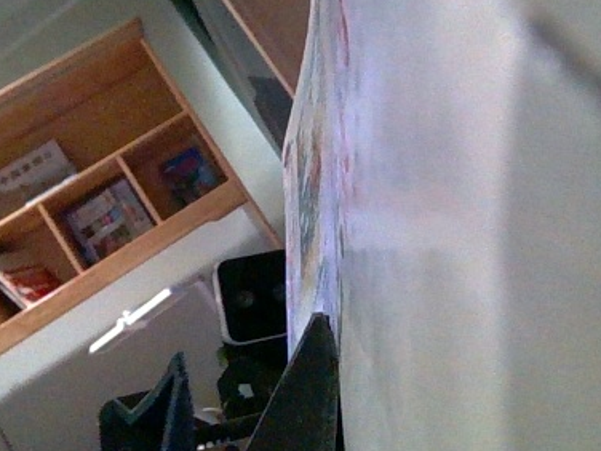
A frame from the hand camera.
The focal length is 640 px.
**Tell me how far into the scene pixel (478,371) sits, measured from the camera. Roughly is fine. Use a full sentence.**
Measured from the camera, pixel (478,371) is 6 cm away.

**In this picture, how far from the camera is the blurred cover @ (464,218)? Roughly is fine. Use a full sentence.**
In camera coordinates, the blurred cover @ (464,218) has a depth of 6 cm.

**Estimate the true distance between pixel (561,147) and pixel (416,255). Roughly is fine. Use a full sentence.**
Pixel (561,147) and pixel (416,255) are 2 cm apart.

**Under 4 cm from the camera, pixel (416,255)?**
no

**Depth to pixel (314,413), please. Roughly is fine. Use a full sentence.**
From where the picture was taken, pixel (314,413) is about 8 cm away.

